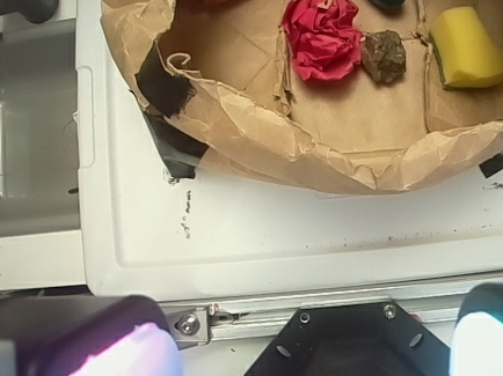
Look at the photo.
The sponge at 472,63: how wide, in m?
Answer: 0.038 m, roughly.
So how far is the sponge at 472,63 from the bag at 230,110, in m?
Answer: Roughly 0.181 m in a straight line.
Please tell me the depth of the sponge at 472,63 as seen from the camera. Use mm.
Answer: That's 258 mm.
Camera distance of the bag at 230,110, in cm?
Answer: Estimated at 16.9 cm.
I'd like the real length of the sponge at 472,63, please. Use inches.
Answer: I make the sponge at 472,63 about 2.3 in.
